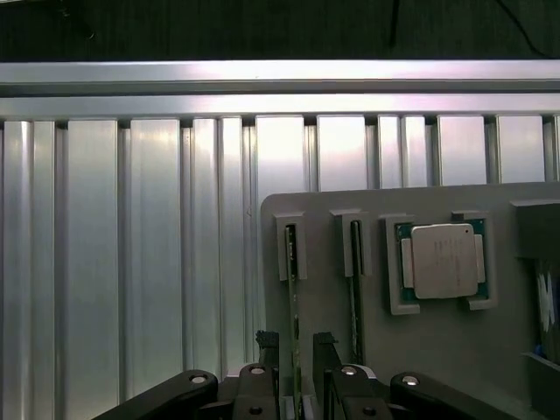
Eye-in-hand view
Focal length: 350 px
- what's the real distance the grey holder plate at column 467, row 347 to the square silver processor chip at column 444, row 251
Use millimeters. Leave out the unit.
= 65
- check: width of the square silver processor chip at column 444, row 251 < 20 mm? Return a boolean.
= false
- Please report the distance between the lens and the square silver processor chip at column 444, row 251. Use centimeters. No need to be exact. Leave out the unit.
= 20
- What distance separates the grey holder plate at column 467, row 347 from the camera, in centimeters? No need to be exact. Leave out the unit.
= 21
